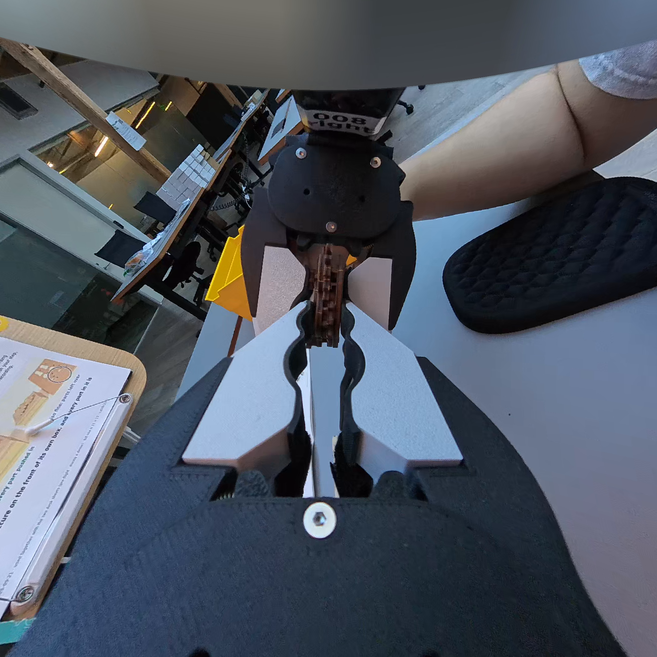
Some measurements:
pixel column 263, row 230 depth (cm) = 15.2
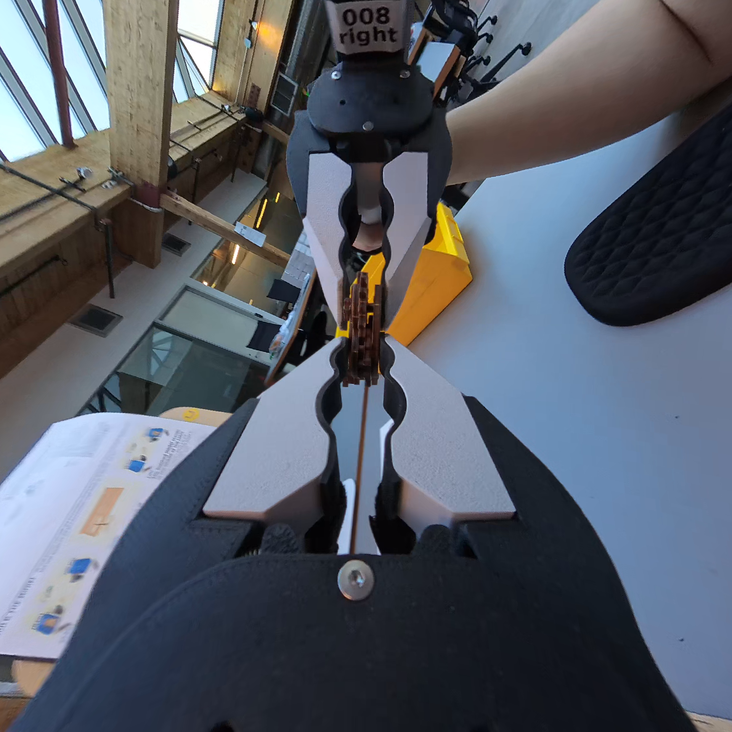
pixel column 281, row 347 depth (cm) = 261.0
